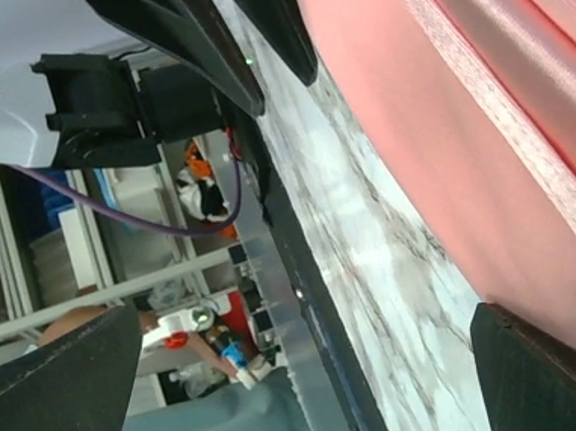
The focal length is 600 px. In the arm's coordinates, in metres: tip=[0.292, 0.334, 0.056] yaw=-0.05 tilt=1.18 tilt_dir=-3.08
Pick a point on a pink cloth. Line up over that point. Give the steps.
Pink cloth: at (531, 77)
Going straight down, the gripper lands at: (453, 260)
Offset right in the picture ≈ 0.009 m
Offset up in the picture ≈ 0.070 m
Picture right, in the arm's axes = (cos(yaw), sin(yaw)) = (cos(-0.05), sin(-0.05)) = (0.999, -0.050)
Picture up, in the arm's axes = (-sin(yaw), cos(yaw)) = (0.050, 0.999)
Move = offset right * picture right + offset up * picture up = 0.009 * (0.999, -0.050) + 0.070 * (0.050, 0.999) = (0.012, 0.069) m
Goal = tip + move = (0.292, 0.334) + (0.012, 0.069) = (0.304, 0.403) m
Distance to move = sqrt(0.012^2 + 0.069^2) = 0.070 m
Lined up before the move (within 0.02 m)? 0.070 >= 0.02, so no
